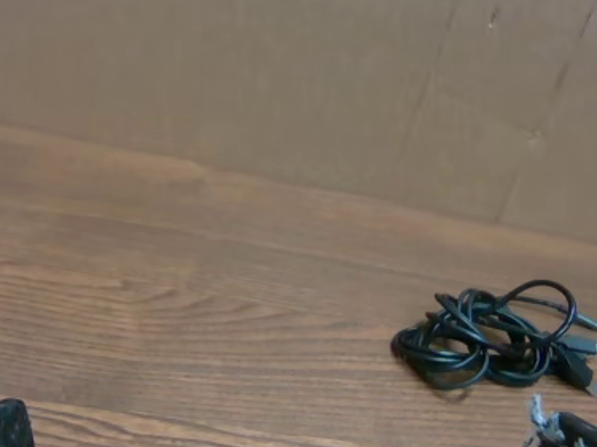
range to point (266, 322): 15.0 in
which farther point (325, 231) vs point (489, 299): point (325, 231)
point (217, 147) distance from viewpoint: 24.0 in
range point (158, 131) to point (581, 229): 21.4 in
point (158, 131) or point (126, 228) nearer camera: point (126, 228)
